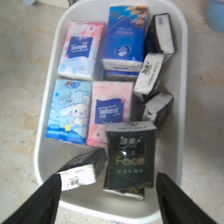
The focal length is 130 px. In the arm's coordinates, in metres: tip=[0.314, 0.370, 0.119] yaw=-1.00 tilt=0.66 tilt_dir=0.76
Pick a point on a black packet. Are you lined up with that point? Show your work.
Black packet: at (130, 156)
Going straight down, the gripper lands at: (107, 173)
Error right in the image ≈ 0.021 m
Error up in the image ≈ 0.014 m
Image right, in the arm's axes = (cos(yaw), sin(yaw)) = (cos(-1.00), sin(-1.00)) = (0.540, -0.841)
Image up, in the arm's axes = (-sin(yaw), cos(yaw)) = (0.841, 0.540)
Move = error right × image right + error up × image up = 0.021 × (0.540, -0.841) + 0.014 × (0.841, 0.540) = (0.023, -0.010) m
Goal = tip + move = (0.314, 0.370) + (0.023, -0.010) = (0.337, 0.360) m
Length of the move = √(0.023² + (-0.010)²) = 0.025 m
Lined up (within 0.02 m)? 0.025 ≥ 0.02, so no
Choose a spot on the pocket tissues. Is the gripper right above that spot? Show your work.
Pocket tissues: at (112, 108)
Going straight down, the gripper lands at: (107, 173)
Error right in the image ≈ 0.004 m
Error up in the image ≈ 0.059 m
Image right, in the arm's axes = (cos(yaw), sin(yaw)) = (cos(-1.00), sin(-1.00)) = (0.540, -0.841)
Image up, in the arm's axes = (-sin(yaw), cos(yaw)) = (0.841, 0.540)
Move = error right × image right + error up × image up = 0.004 × (0.540, -0.841) + 0.059 × (0.841, 0.540) = (0.052, 0.028) m
Goal = tip + move = (0.314, 0.370) + (0.052, 0.028) = (0.366, 0.398) m
Length of the move = √(0.052² + 0.028²) = 0.059 m
Lined up (within 0.02 m)? 0.059 ≥ 0.02, so no
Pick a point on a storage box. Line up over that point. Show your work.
Storage box: at (182, 77)
Going straight down, the gripper lands at: (107, 173)
Error right in the image ≈ 0.078 m
Error up in the image ≈ 0.089 m
Image right, in the arm's axes = (cos(yaw), sin(yaw)) = (cos(-1.00), sin(-1.00)) = (0.540, -0.841)
Image up, in the arm's axes = (-sin(yaw), cos(yaw)) = (0.841, 0.540)
Move = error right × image right + error up × image up = 0.078 × (0.540, -0.841) + 0.089 × (0.841, 0.540) = (0.117, -0.018) m
Goal = tip + move = (0.314, 0.370) + (0.117, -0.018) = (0.431, 0.352) m
Length of the move = √(0.117² + (-0.018)²) = 0.118 m
Lined up already (within 0.02 m)? 0.118 ≥ 0.02, so no
